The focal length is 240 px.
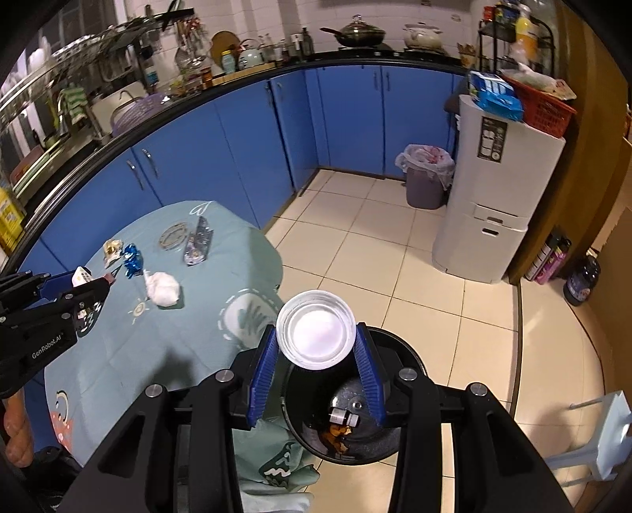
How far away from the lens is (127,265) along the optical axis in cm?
32.6

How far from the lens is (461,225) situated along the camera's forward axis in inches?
30.02

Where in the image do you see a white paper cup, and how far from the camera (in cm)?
(315, 329), 12.2 cm

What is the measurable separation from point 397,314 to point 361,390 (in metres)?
0.419

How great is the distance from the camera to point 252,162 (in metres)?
1.011

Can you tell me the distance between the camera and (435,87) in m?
0.855

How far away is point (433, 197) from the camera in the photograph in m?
1.157

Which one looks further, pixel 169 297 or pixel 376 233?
pixel 376 233

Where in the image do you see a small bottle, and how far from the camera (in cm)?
[343, 416], 46.0 cm

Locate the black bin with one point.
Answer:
(399, 355)

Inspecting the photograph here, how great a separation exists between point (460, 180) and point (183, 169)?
0.938 metres

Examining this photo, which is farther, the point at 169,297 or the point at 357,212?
the point at 357,212

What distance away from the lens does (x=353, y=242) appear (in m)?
1.139

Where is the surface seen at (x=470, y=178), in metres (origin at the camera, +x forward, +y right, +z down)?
(0.616, 0.489, -0.283)

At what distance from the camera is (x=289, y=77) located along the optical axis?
0.980 metres

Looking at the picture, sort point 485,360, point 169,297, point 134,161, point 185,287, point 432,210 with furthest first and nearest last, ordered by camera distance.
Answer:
point 432,210, point 485,360, point 134,161, point 185,287, point 169,297

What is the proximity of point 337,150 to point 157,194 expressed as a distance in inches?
45.77

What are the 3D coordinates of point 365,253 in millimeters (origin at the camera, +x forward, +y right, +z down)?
(1084, 222, -62)

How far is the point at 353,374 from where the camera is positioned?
0.547 meters

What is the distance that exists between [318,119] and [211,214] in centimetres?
124.3
